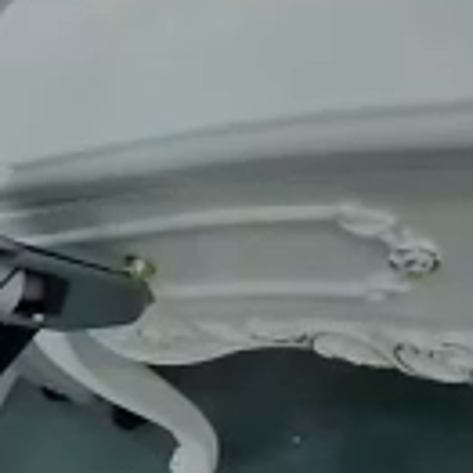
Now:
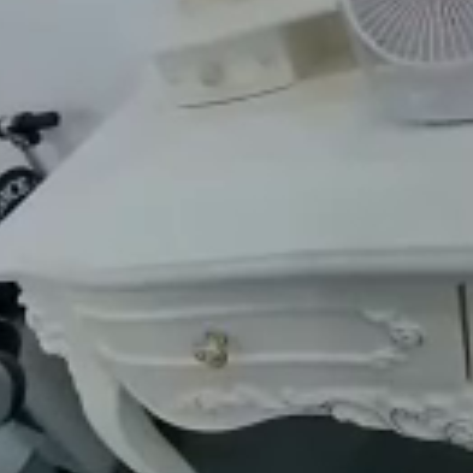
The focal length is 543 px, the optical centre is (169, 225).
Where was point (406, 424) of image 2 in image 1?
[415, 362]
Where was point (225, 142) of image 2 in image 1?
out of view
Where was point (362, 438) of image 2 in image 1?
hidden
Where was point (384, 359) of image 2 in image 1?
[382, 290]
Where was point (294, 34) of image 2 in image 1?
out of view
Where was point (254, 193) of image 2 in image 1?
[179, 44]
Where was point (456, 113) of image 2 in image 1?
out of view
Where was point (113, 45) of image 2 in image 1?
out of view
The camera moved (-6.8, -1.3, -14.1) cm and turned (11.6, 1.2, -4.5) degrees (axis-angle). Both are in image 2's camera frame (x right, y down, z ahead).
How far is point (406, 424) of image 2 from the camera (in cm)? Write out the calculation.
Match in image 1: (415, 362)
Lens distortion: too large to triangulate
Estimated depth: about 44.7 cm
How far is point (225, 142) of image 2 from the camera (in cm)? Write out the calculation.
Match in image 1: out of view, so can't triangulate
Estimated depth: about 56.7 cm
